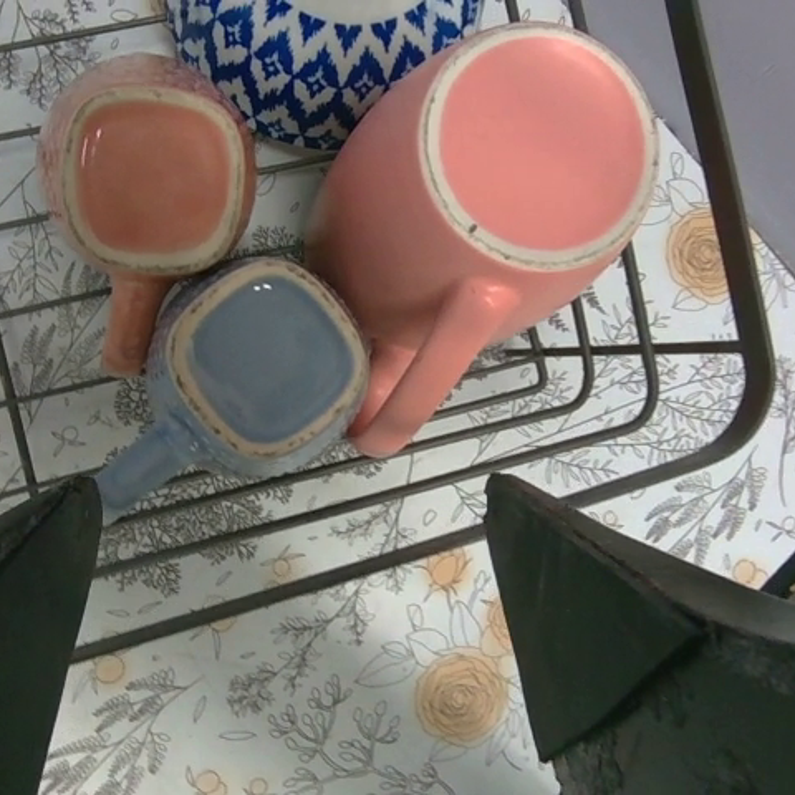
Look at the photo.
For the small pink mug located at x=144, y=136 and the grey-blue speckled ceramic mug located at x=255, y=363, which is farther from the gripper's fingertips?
the small pink mug
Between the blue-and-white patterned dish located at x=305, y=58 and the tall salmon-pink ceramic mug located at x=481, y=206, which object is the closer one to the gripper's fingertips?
the tall salmon-pink ceramic mug
